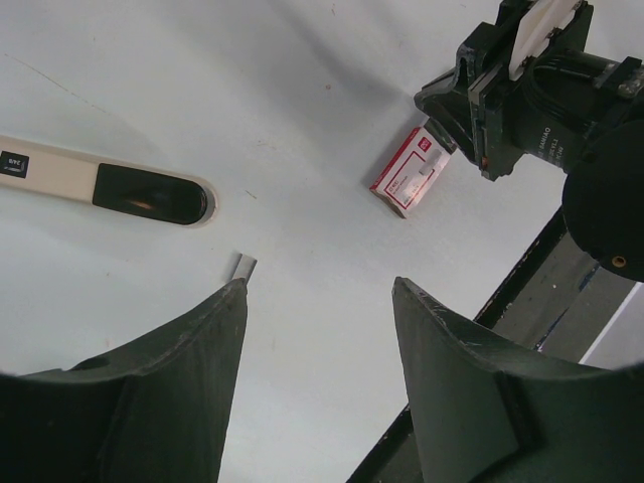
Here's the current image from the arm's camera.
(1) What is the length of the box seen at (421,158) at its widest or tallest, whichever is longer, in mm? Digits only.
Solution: 67
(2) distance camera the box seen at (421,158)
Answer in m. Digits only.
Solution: 0.323
